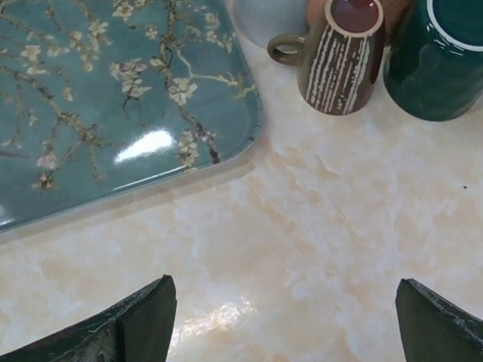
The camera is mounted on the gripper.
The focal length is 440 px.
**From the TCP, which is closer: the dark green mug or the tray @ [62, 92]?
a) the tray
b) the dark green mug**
b

